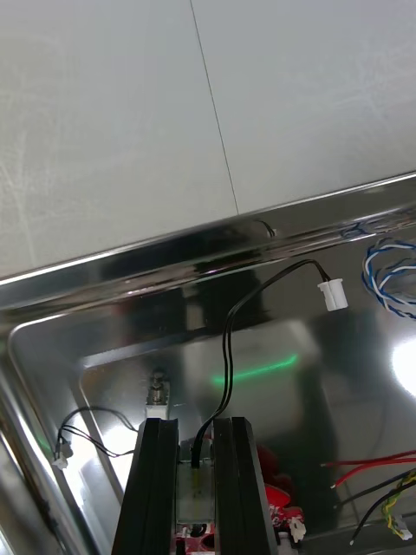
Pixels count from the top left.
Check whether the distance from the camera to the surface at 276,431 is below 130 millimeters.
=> Nope
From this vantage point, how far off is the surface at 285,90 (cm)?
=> 14.1 centimeters
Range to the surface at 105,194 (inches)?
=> 5.9 inches
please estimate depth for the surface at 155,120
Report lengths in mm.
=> 143 millimeters
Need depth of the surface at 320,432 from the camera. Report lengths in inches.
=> 7.3 inches
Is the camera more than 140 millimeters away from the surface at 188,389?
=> Yep
